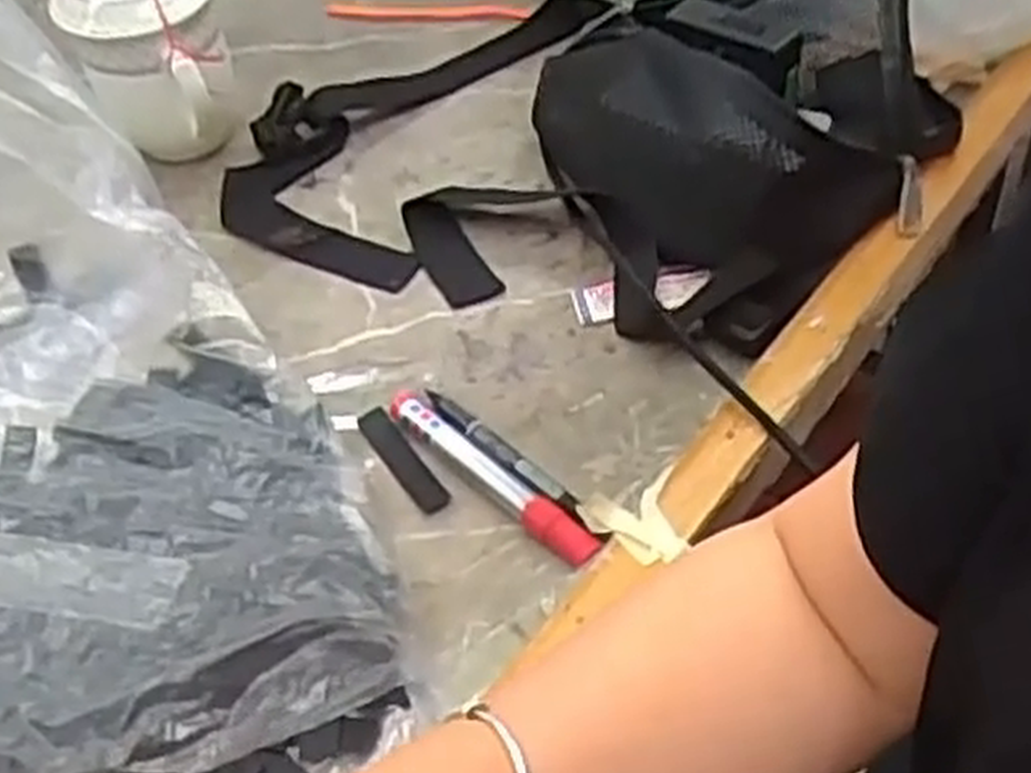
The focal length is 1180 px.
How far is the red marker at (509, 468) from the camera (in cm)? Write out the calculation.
Edge pixels: (404, 392), (596, 555)
Real size across the view ≈ 11.7 cm
Size in pixels = √((596 − 404)² + (555 − 392)²) = 252 px
Depth = focal length × real size ÷ size in pixels = 1180 × 11.7 ÷ 252 = 54.8 cm
